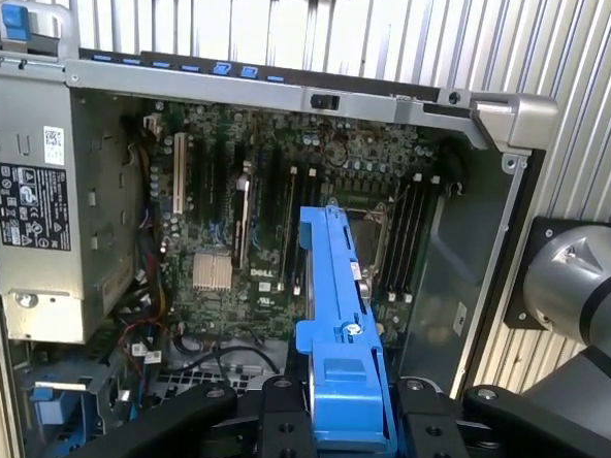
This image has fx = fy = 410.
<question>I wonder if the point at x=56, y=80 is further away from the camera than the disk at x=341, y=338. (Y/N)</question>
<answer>Y.</answer>
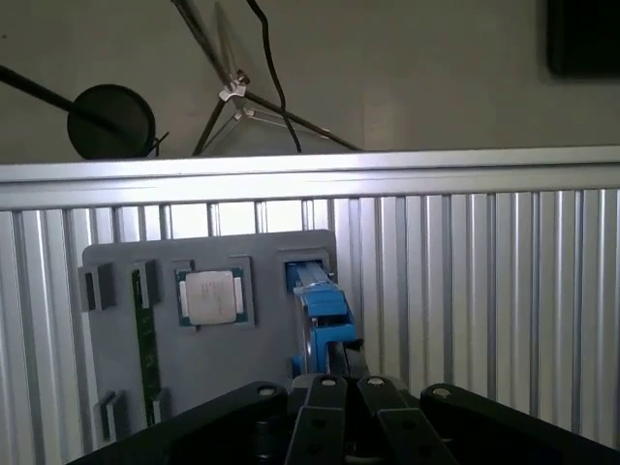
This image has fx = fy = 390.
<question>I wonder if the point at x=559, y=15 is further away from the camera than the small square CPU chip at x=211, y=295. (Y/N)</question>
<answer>Y.</answer>
